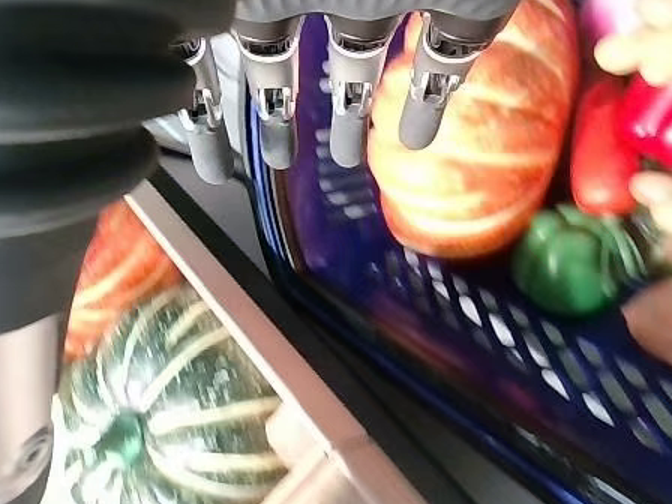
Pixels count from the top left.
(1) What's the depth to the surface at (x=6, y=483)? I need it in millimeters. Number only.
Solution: 62
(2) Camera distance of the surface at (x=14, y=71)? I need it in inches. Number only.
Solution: 1.6
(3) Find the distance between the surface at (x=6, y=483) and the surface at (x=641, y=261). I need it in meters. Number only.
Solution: 0.376
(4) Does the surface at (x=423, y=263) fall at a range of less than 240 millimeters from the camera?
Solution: nope
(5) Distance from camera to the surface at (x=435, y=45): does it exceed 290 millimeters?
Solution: nope
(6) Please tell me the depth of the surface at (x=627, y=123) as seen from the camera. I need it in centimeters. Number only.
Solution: 29.9
